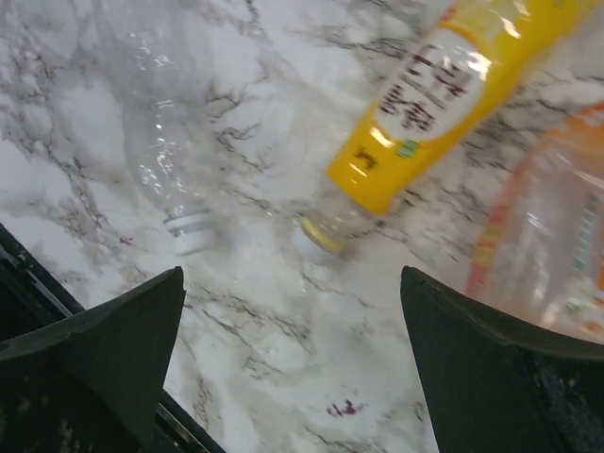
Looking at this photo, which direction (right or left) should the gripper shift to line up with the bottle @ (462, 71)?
Right
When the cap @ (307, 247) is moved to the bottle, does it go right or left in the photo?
Right
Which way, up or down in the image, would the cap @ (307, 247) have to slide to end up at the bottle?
Up
